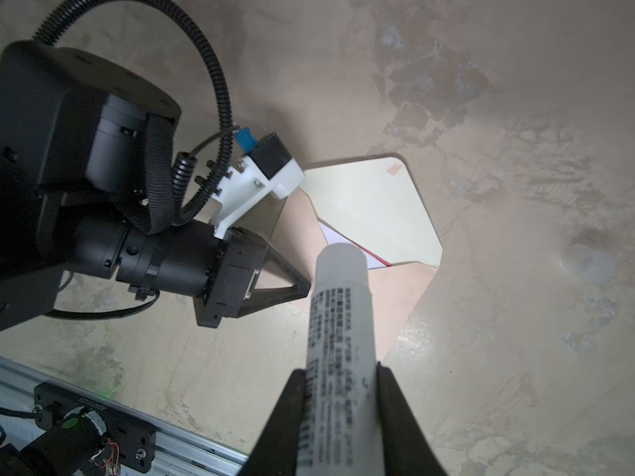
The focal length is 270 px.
Q1. With only the camera's flash as light, would the envelope at (401, 296) receive less flash light than the white tube at (341, 296)? Format: JSON
A1. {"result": "yes"}

Q2. If a ripple spread out evenly in all directions from the camera, which object would it pass first, the envelope at (401, 296) or the white tube at (341, 296)? Format: JSON
A2. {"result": "the white tube"}

